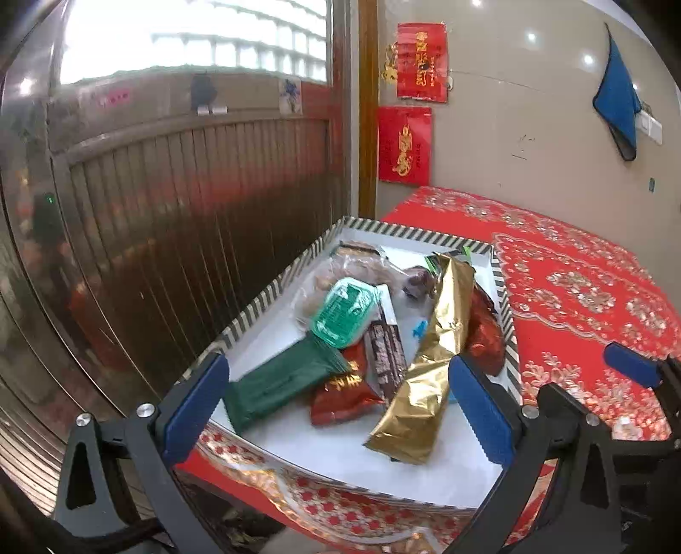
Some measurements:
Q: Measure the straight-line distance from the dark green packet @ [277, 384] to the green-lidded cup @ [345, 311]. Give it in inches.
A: 2.9 in.
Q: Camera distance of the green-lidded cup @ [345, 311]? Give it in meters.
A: 0.195 m.
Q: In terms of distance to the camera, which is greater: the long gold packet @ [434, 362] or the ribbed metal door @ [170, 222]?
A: The ribbed metal door.
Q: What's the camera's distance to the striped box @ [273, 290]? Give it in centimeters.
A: 23.9 cm.
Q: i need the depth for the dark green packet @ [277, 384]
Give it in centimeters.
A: 16.7 cm.
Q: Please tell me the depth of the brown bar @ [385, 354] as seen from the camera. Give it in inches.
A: 7.1 in.
